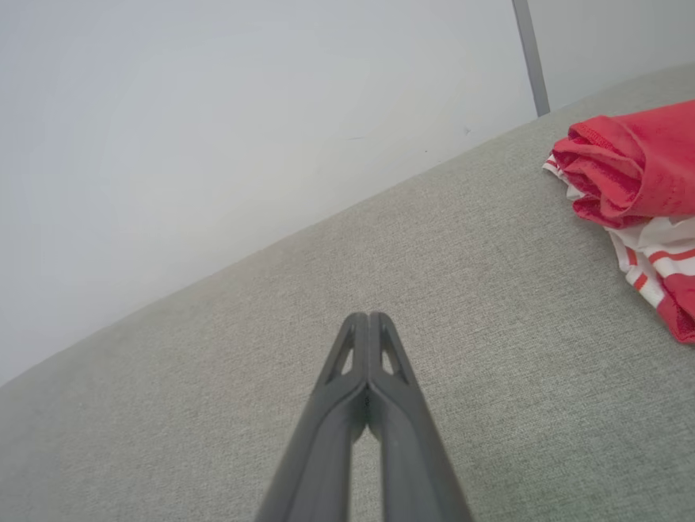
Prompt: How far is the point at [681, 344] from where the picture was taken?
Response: Approx. 16.0 centimetres

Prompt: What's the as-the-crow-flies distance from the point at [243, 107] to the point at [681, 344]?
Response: Approx. 54.2 centimetres

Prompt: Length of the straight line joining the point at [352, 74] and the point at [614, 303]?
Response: Approx. 45.4 centimetres

